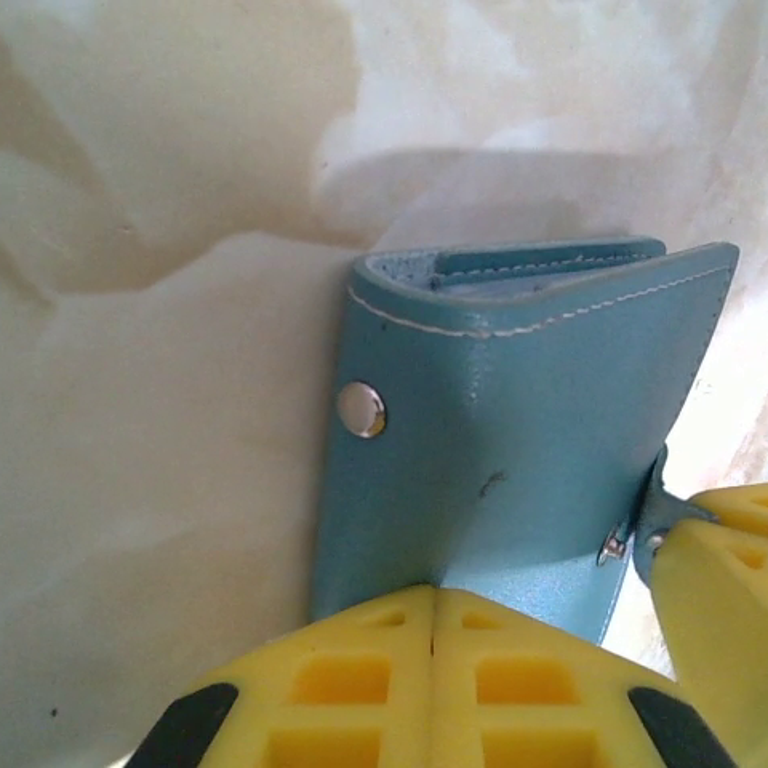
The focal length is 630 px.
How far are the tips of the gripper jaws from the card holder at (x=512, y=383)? Close to 42 mm.
